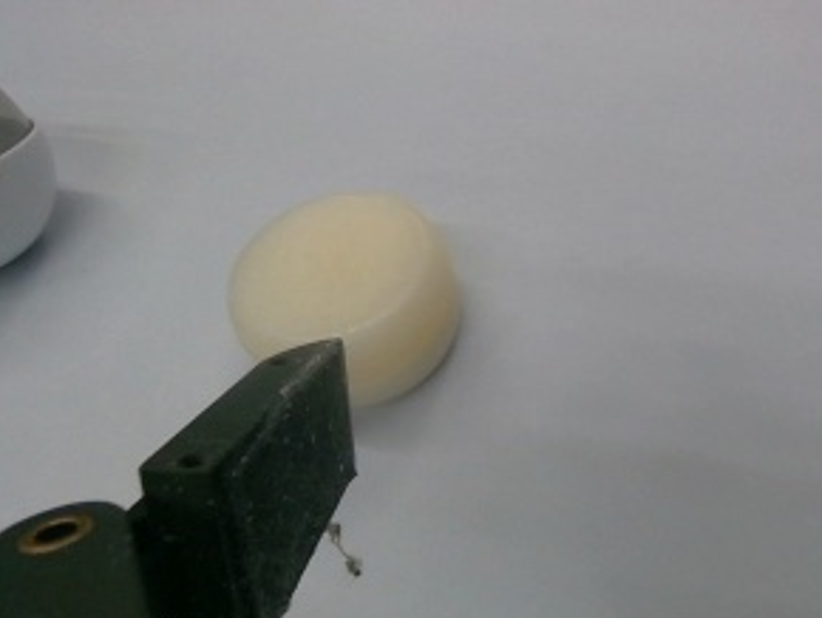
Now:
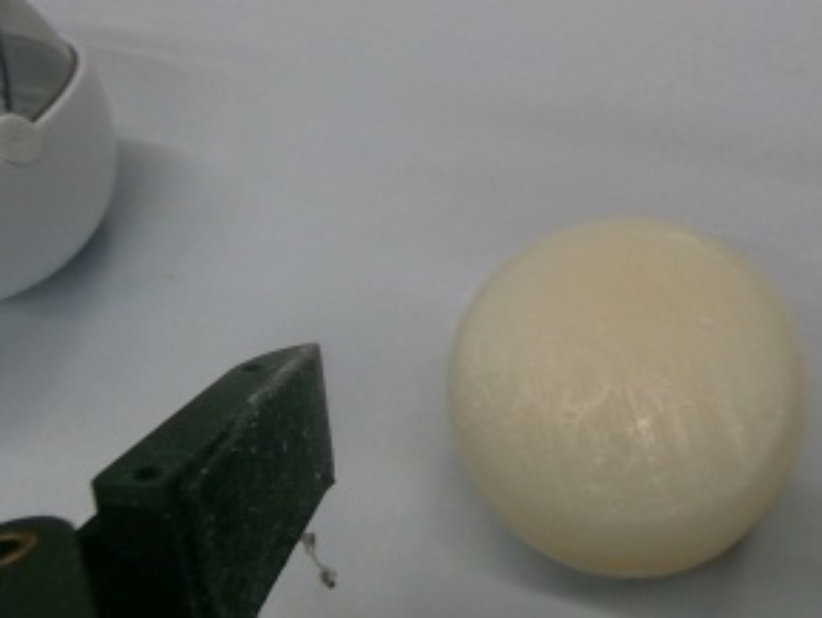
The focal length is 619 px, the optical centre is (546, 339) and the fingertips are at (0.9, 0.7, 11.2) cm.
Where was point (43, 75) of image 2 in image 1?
[8, 133]
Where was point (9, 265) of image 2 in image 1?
out of view
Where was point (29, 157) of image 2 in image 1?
out of view
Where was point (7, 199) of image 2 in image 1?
out of view
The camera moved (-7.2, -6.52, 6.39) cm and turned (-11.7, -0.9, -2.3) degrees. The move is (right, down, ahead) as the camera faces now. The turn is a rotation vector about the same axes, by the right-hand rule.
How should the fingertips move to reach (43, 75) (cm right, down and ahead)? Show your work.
Match in image 1: (8, 133)
Lens distortion: small
Corrected for the turn = (8, 133) rotated by (11.7, 0.9, 2.3) degrees = (-15, -40)
Parallax in y = -40 − 75 = -115 px
Pixels from centre = -40 − 339 = -379 px
Depth = (focal length × move down − pixels from centre × move ahead) ÷ parallax = (619 × (-6.52) − (-379) × 6.39) ÷ (-115) = (-4035.88 − (-2421.81)) ÷ (-115) = -1614.07 ÷ (-115) = 14.0 cm
Right of the camera ≈ -11.5 cm
Down from the camera ≈ -6.1 cm
Offset = (right, down, depth) − fingertips = (-11.5, -6.1, 14.0) − (0.9, 0.7, 11.2) = (-12.4, -6.8, 2.8) cm
Between the fingers? no
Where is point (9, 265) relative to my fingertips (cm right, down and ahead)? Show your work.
Match in image 1: out of view, so can't triangulate
Depth by eye ≈ 14.6 cm
Right of the camera = (x − centre x) × depth ÷ focal length = (9 − 546) × 14.6 ÷ 619 = -12.7 cm
Down from the camera = (y − centre y) × depth ÷ focal length = (265 − 339) × 14.6 ÷ 619 = -1.7 cm
Offset = (right, down, depth) − fingertips = (-12.7, -1.7, 14.6) − (0.9, 0.7, 11.2) = (-13.6, -2.4, 3.4) cm
Between the fingers? no
